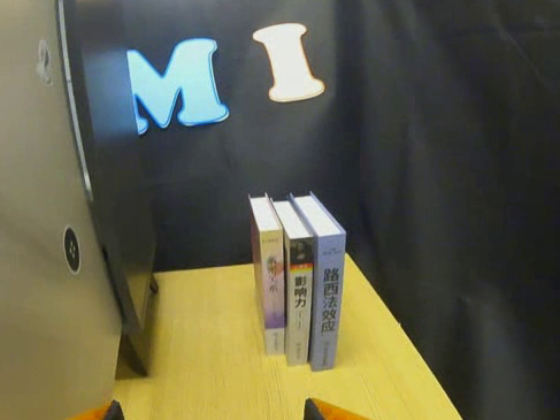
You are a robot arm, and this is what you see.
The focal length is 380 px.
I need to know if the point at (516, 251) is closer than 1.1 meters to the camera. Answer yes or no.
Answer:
Yes.
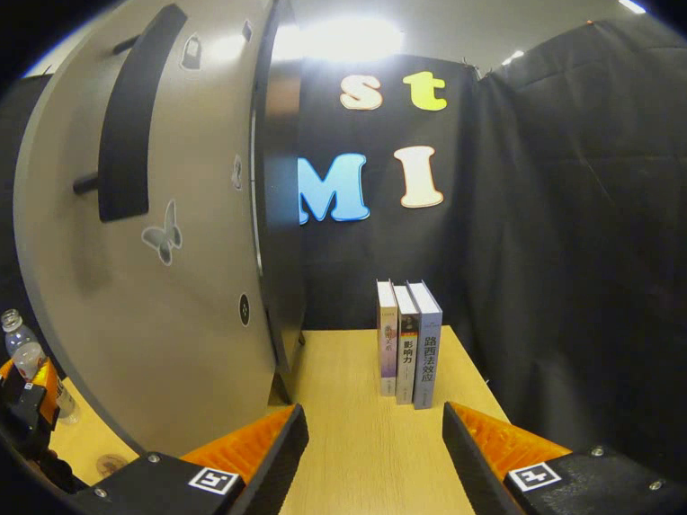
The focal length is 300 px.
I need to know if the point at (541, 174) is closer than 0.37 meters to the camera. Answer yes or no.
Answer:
No.
